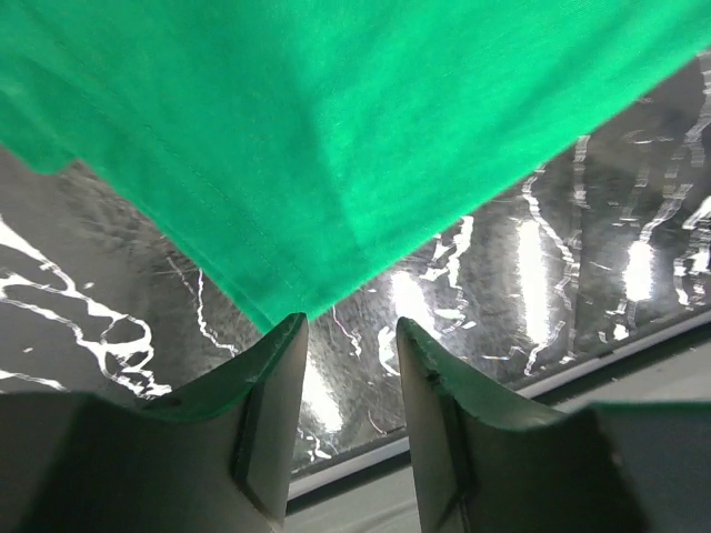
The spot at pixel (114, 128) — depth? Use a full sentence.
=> The camera's distance to the spot at pixel (114, 128) comes out to 123 mm.
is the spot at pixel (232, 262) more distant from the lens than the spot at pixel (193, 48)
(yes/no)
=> Yes
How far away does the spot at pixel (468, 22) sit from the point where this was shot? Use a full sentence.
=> The spot at pixel (468, 22) lies at roughly 135 mm from the camera.
